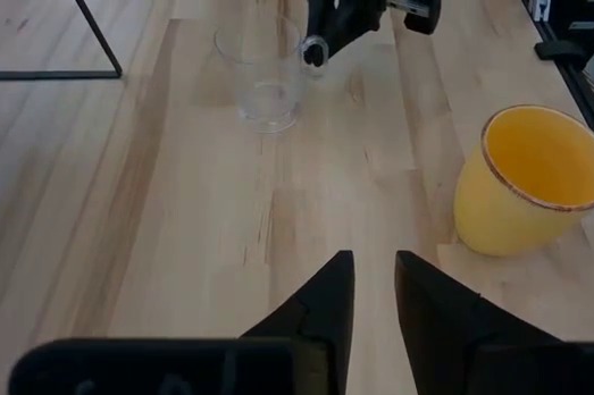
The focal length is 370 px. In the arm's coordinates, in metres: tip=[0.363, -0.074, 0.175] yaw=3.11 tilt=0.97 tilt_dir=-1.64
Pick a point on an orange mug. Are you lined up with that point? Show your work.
Orange mug: pixel (538, 181)
Where the gripper would land, going straight down: (349, 386)
Gap right in the picture ≈ 0.148 m
Gap up in the picture ≈ 0.139 m
Picture right, in the arm's axes = (cos(yaw), sin(yaw)) = (cos(3.11), sin(3.11)) = (-1.000, 0.032)
Picture up, in the arm's axes = (-sin(yaw), cos(yaw)) = (-0.032, -1.000)
Move = gap right × picture right + gap up × picture up = 0.148 × (-1.000, 0.032) + 0.139 × (-0.032, -1.000) = (-0.152, -0.134) m
Goal = tip + move = (0.363, -0.074) + (-0.152, -0.134) = (0.211, -0.208) m
Length of the move = √((-0.152)² + (-0.134)²) = 0.203 m
Lined up (within 0.02 m)? 0.203 ≥ 0.02, so no
